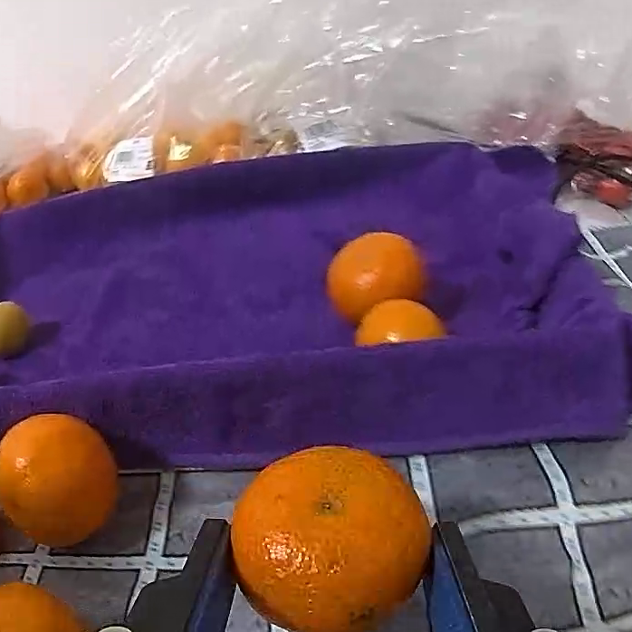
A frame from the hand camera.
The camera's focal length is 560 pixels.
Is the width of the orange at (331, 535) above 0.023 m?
yes
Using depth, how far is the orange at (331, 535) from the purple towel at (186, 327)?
Roughly 0.169 m in a straight line.
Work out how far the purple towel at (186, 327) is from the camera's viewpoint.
It's 0.245 m away.
